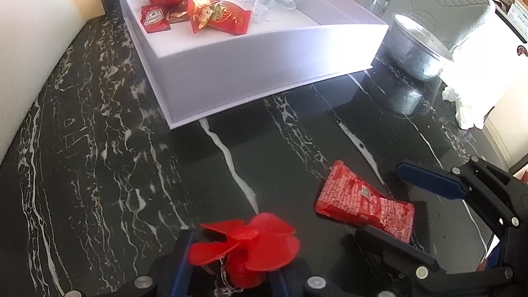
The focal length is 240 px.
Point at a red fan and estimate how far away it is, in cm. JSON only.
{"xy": [264, 245], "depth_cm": 9.8}
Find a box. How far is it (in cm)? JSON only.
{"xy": [207, 72], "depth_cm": 13.7}
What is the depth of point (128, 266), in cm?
11.9
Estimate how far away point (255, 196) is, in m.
0.14
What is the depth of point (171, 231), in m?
0.13
